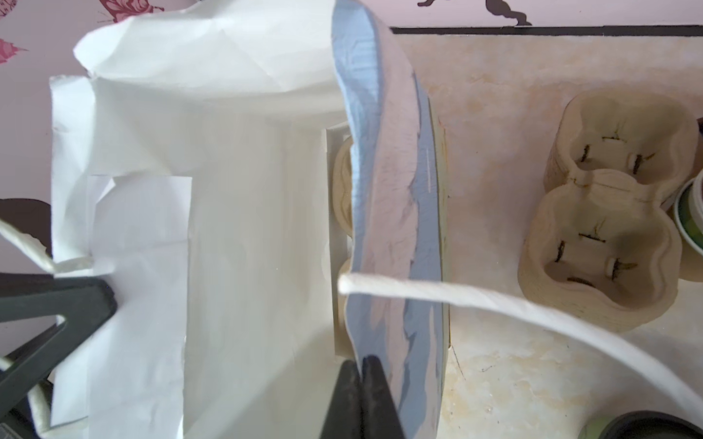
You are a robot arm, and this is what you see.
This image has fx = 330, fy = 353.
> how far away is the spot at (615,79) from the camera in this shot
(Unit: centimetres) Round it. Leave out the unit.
43
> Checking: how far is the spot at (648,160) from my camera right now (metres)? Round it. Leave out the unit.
0.31
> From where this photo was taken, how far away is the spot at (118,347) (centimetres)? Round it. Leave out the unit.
15
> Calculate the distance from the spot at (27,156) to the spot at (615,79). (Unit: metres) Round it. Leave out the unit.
0.88
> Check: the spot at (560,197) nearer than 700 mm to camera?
Yes.
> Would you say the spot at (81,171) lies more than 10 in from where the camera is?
No.
